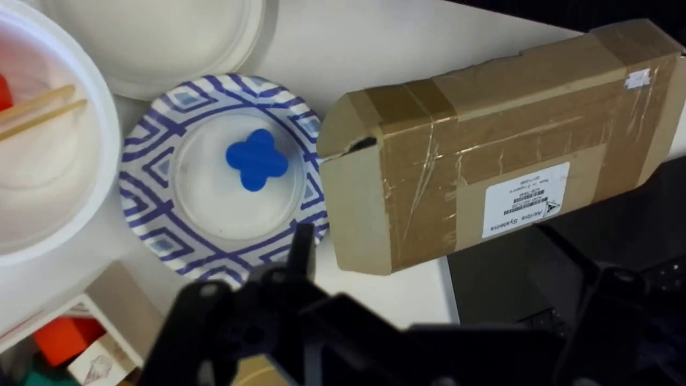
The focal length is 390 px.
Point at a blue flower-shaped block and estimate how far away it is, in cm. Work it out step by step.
Position in the image: (256, 160)
Opposite edges: (239, 171), (276, 147)
Span in the image = √((276 - 239)² + (171 - 147)²) = 44 px
Real span ≈ 3.1 cm
Depth = focal length · real span / span in the image = 390 · 3.1 / 44 = 27.5 cm
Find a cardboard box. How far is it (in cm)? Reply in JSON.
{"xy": [498, 150], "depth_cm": 28.2}
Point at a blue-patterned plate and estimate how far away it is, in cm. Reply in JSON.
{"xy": [150, 199], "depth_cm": 27.7}
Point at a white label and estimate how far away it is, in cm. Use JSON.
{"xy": [528, 200], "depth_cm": 31.9}
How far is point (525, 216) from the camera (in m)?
0.328
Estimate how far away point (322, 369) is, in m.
0.100
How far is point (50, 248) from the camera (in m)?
0.232
